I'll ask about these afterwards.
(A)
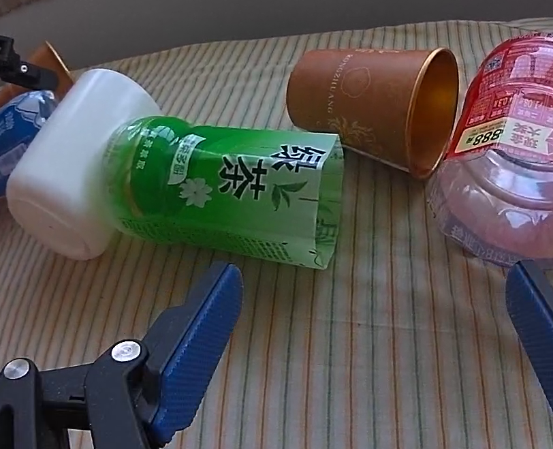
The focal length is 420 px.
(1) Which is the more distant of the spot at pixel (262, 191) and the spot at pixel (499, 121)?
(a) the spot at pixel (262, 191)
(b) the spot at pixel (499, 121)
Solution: a
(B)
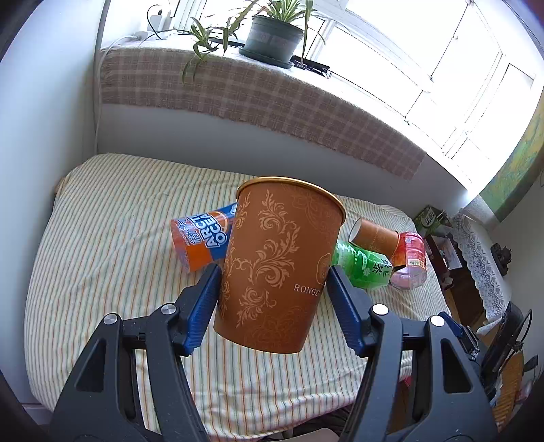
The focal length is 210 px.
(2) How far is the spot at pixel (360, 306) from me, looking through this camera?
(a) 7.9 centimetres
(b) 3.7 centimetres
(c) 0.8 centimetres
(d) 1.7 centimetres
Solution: a
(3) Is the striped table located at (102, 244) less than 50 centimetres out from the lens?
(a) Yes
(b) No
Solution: a
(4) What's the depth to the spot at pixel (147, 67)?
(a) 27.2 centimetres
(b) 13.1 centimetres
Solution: a
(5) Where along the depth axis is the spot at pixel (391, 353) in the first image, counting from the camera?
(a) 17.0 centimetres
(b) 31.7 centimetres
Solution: a
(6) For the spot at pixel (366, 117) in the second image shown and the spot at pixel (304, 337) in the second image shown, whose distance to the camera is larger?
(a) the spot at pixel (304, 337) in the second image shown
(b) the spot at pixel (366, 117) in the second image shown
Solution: b
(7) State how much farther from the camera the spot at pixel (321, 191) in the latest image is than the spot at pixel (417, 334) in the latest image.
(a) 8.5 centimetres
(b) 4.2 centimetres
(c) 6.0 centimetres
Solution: b
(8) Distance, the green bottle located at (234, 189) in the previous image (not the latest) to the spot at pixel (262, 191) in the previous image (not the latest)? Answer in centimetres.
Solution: 1.3 centimetres
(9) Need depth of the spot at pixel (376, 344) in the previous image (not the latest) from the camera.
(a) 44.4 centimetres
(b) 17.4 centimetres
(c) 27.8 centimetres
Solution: b
